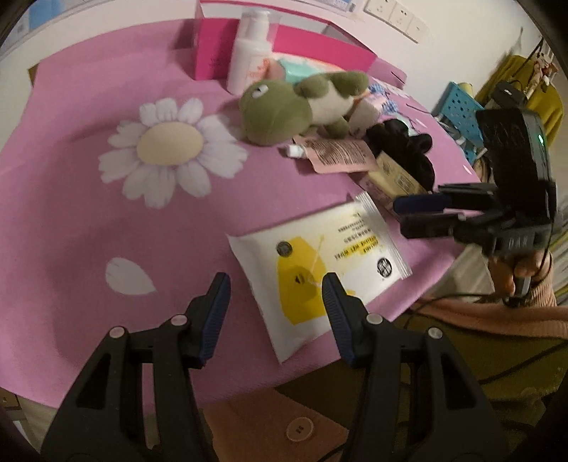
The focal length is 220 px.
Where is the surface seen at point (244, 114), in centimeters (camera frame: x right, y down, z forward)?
(-2.7, -9.4, 17.1)

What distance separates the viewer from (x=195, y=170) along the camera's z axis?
16.2 centimetres

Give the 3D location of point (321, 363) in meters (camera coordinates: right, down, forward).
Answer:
(0.029, 0.087, 0.113)

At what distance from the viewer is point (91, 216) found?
0.118 meters

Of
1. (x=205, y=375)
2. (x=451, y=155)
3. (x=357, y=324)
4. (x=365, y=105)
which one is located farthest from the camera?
(x=451, y=155)

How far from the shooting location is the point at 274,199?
16.7 cm

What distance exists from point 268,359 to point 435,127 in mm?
603

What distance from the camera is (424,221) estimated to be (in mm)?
131

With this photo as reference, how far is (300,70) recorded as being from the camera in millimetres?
191

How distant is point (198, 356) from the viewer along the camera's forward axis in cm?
6.3

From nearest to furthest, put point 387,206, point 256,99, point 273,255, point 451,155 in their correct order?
point 273,255 → point 256,99 → point 387,206 → point 451,155

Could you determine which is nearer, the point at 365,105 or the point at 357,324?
the point at 357,324

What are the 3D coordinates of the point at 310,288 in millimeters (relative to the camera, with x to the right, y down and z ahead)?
(21, 40, 129)

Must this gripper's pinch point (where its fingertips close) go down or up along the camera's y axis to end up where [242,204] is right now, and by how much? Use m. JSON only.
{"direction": "up", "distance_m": 0.048}

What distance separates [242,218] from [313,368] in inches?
4.37

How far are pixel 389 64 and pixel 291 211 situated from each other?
2.193ft

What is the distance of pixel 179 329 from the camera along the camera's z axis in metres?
0.070

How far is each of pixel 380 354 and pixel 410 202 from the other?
0.157 metres

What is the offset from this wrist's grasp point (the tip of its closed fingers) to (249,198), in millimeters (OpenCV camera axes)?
(-19, -53, 32)

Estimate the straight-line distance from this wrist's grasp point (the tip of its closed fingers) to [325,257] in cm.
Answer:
3.7

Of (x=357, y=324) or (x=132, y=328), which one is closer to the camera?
(x=357, y=324)

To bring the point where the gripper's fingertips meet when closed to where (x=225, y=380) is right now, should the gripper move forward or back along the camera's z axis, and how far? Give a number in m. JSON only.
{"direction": "back", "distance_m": 0.033}

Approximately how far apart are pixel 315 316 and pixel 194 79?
303 millimetres

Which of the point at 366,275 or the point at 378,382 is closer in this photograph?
the point at 378,382

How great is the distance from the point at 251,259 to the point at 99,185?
13.6cm

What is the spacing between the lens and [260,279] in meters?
0.123

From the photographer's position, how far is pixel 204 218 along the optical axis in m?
0.145
